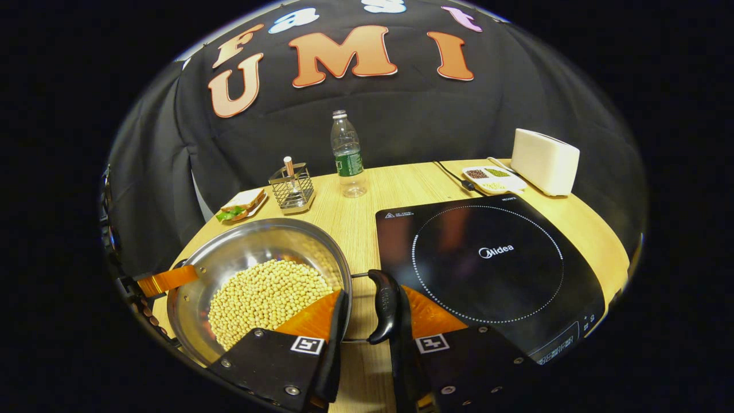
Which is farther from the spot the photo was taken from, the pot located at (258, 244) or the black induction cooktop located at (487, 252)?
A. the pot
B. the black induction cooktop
A.
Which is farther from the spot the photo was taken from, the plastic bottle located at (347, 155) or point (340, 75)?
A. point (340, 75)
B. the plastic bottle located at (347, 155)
A.
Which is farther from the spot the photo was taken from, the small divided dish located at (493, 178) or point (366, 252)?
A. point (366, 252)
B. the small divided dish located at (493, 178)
B.
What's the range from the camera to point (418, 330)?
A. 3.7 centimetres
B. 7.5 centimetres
B.
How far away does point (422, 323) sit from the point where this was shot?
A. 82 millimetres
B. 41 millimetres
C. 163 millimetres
A.
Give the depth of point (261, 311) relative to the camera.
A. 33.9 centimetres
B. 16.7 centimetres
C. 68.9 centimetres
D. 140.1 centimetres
B.
